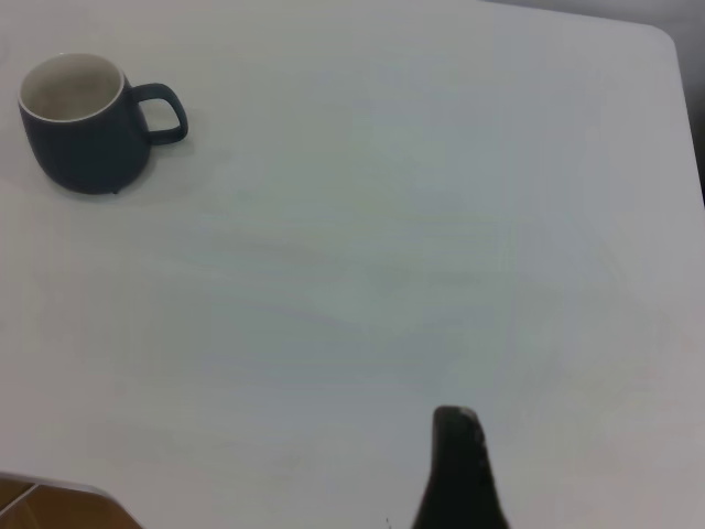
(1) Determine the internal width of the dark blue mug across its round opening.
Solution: 3 in.
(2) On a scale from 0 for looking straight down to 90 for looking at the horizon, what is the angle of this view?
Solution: 32 degrees.
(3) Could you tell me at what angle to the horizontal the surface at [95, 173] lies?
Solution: 88 degrees.
